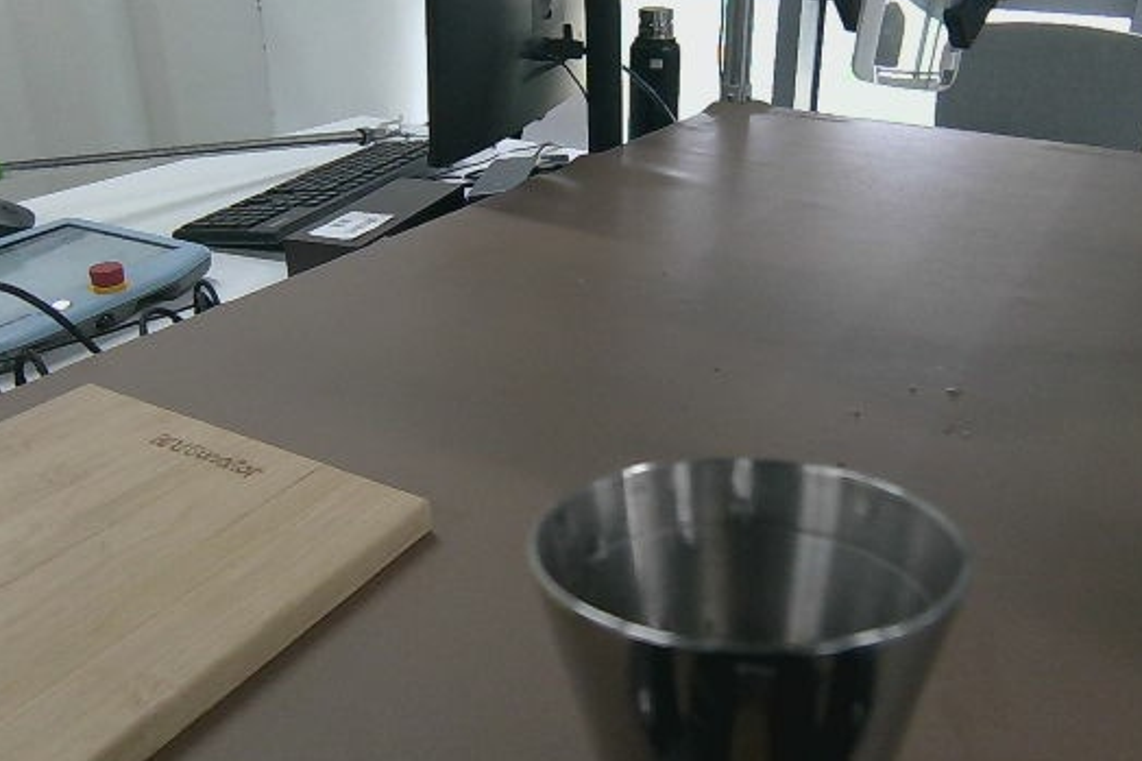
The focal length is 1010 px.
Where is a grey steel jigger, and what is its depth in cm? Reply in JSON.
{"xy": [748, 609], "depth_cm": 13.0}
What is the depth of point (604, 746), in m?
0.110
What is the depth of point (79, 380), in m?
0.603
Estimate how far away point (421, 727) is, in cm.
36.1
